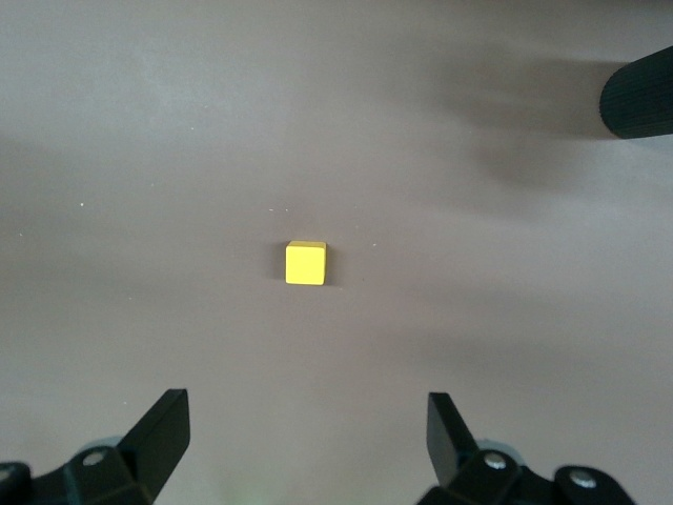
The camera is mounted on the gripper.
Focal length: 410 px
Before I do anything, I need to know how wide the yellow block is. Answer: 50 mm
